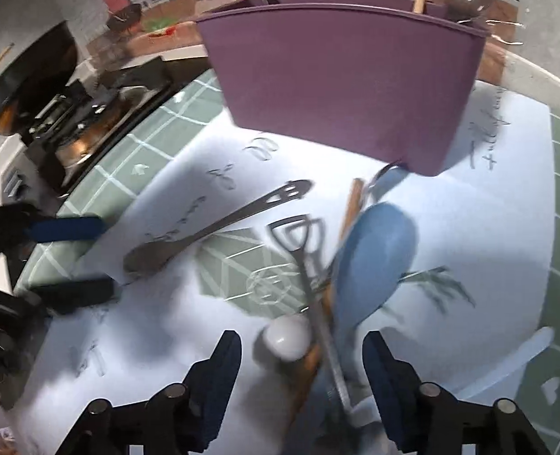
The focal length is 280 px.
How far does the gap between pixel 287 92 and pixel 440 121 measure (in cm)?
9.8

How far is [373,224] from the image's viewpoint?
0.425ft

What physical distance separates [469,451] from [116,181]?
32.3 cm

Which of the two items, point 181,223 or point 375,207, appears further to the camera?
point 181,223

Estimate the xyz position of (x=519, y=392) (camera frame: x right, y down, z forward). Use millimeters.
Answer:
(124, 81, 82)

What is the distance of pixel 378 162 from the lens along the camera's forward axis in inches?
7.01

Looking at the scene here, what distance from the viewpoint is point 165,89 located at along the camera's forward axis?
0.999 ft

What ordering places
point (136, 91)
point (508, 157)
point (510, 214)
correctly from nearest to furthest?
point (510, 214)
point (508, 157)
point (136, 91)

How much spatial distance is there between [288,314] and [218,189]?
10.6 cm

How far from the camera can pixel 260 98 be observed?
0.19 meters

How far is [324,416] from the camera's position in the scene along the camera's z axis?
0.10m

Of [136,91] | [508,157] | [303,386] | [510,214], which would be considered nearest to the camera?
[303,386]

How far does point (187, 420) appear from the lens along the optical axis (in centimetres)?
6.3

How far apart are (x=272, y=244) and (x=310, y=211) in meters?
0.03

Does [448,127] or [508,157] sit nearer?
[448,127]

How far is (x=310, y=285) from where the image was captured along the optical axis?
0.14 metres

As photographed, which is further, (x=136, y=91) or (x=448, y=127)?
(x=136, y=91)

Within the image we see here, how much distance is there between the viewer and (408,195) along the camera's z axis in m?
0.16

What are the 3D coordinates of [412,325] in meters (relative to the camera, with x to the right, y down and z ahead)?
(0.066, 0.047, 0.119)

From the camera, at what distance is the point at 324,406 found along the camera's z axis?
0.350 ft

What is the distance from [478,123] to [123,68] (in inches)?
27.68

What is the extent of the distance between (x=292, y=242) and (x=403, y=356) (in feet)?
0.28

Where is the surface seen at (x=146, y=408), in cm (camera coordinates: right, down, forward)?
(-4.1, 5.1, 6.2)
